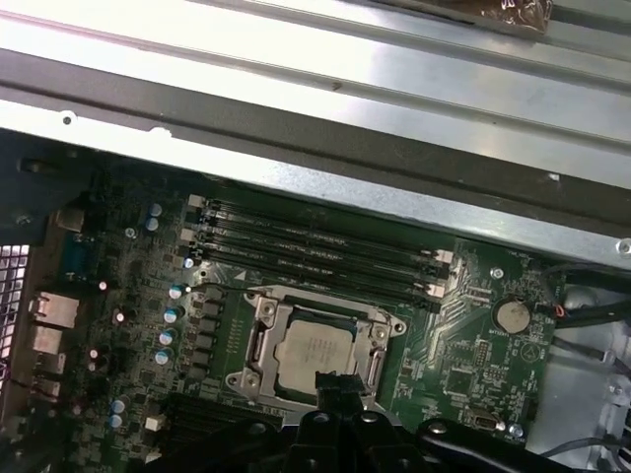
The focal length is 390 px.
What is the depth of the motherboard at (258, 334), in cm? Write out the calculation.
True size ≈ 29.1 cm
Edge pixels: (77, 314), (544, 366)
Apparent size = √((544 - 77)² + (366 - 314)²) = 470 px
Depth = focal length · true size / apparent size = 390 · 29.1 / 470 = 24.1 cm
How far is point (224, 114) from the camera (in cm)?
9.4
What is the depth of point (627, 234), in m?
0.095
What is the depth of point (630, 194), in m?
0.094
